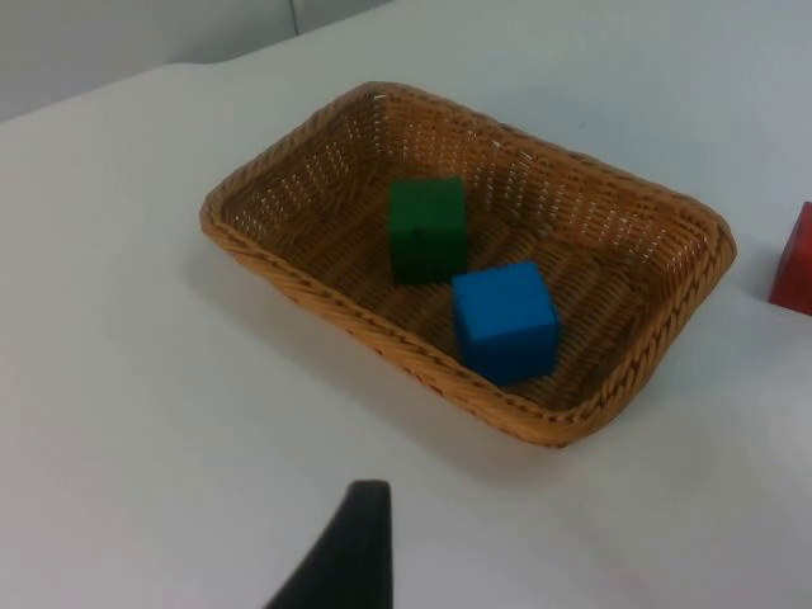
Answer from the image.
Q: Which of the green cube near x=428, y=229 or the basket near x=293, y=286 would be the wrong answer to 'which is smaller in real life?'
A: the basket
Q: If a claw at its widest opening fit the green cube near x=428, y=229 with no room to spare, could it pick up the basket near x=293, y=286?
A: no
